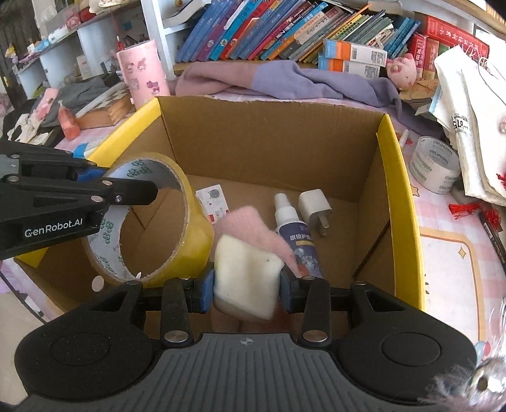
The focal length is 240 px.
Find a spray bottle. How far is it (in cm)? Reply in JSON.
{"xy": [292, 229], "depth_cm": 19.3}
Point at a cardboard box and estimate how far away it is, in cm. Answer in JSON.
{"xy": [257, 149], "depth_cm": 23.6}
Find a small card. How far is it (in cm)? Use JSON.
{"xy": [211, 196], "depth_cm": 25.2}
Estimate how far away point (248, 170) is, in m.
0.262
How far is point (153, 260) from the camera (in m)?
0.226
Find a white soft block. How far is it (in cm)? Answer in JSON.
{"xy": [246, 272], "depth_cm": 11.9}
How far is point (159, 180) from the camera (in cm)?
15.8
